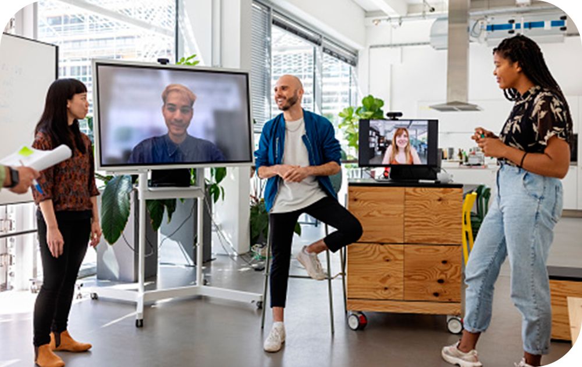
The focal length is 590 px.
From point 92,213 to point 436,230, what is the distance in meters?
1.95

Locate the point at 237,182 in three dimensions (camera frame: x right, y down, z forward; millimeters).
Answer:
(-548, -9, 6109)

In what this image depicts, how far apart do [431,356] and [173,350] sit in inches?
52.7

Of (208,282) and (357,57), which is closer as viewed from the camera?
(208,282)

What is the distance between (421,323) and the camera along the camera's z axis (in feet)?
12.1

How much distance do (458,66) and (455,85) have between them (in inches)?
8.6

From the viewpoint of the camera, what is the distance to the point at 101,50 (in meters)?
5.16

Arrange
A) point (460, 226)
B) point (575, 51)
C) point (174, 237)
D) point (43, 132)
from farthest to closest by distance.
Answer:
point (575, 51), point (174, 237), point (460, 226), point (43, 132)

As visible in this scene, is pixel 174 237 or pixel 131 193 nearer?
pixel 131 193

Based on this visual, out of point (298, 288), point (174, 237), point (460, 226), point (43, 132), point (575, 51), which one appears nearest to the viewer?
point (43, 132)

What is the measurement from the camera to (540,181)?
2.53 meters

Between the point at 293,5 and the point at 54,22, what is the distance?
3.87 metres

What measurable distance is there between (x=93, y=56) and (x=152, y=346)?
114 inches

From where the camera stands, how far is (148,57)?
577 cm

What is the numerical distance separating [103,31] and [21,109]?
145 cm

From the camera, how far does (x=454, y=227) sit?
3.50 meters

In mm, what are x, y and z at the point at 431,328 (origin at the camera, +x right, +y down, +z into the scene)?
(847, 872, 3576)

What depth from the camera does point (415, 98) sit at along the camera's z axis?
11.9 m

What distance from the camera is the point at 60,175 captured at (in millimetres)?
2871

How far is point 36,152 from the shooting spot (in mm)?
1960

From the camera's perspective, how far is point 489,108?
10984 mm

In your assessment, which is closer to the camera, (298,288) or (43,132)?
(43,132)

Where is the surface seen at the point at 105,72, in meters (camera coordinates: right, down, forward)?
(-1.12, -0.67, 3.58)
